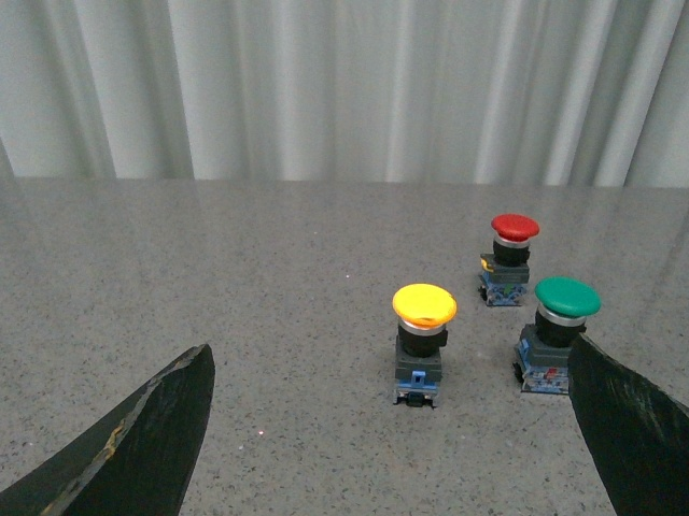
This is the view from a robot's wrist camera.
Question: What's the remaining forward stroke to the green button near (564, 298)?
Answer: Close to 14.0 centimeters.

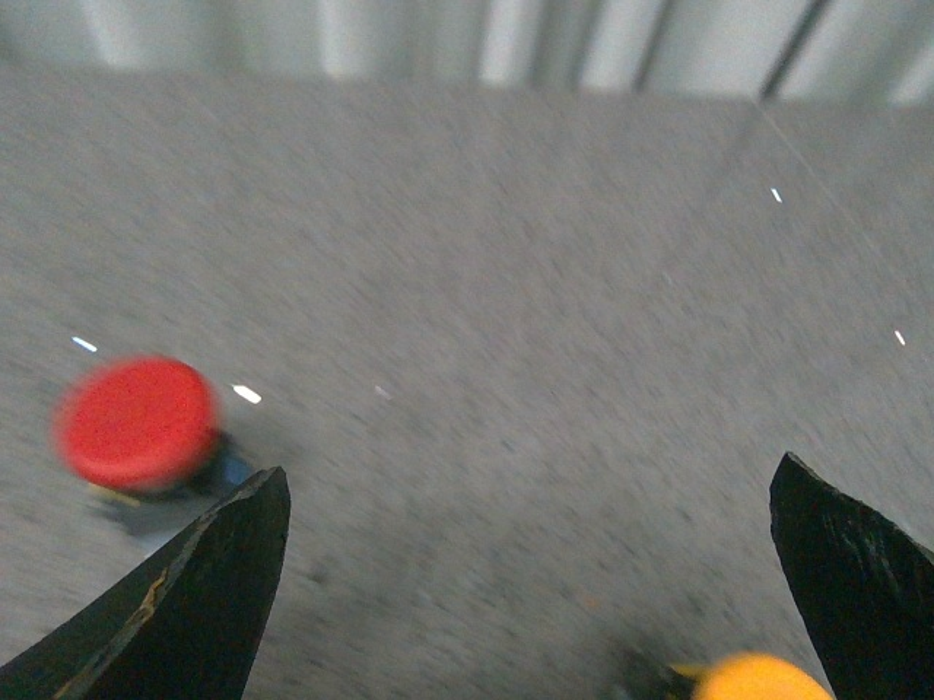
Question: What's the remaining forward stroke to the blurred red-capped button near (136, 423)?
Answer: Close to 4.2 centimeters.

